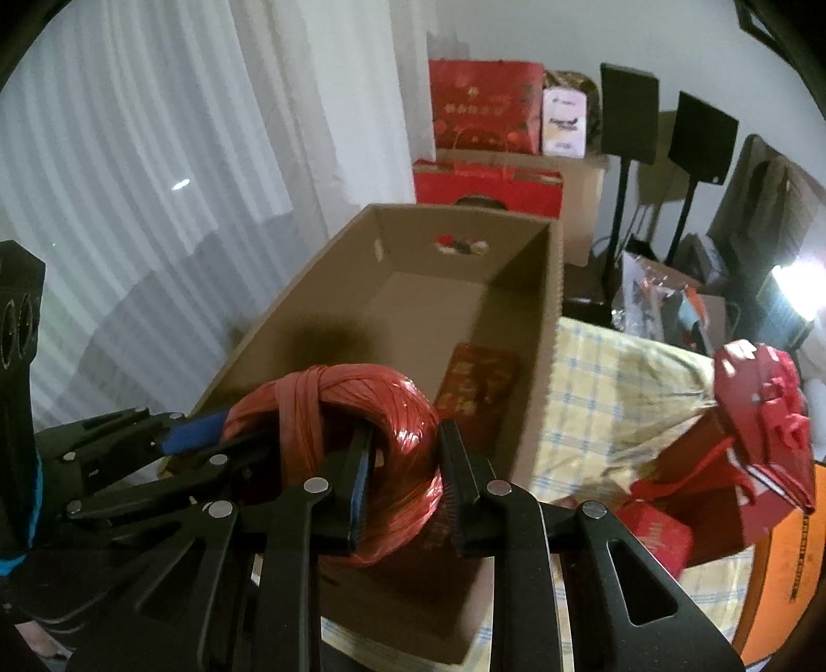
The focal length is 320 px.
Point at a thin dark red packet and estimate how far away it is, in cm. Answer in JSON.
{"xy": [480, 379], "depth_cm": 30.2}
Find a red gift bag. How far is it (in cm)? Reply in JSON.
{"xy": [486, 103], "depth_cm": 47.9}
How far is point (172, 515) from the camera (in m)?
0.063
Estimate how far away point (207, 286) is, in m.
0.393
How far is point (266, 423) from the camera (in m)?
0.124
